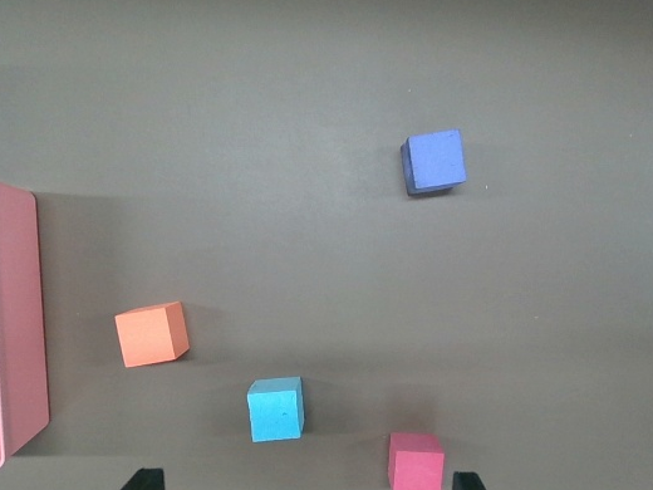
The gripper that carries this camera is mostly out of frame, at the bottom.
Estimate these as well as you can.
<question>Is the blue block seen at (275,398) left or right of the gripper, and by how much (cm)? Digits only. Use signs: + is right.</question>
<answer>-6.8</answer>
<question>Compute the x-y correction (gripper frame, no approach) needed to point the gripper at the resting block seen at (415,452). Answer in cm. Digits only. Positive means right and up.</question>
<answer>[9.8, -16.0]</answer>
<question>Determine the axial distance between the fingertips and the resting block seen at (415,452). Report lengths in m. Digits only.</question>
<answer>0.407</answer>
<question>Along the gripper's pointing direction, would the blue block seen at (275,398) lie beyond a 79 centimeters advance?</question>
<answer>No</answer>
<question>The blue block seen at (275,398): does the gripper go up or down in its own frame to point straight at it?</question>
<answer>down</answer>
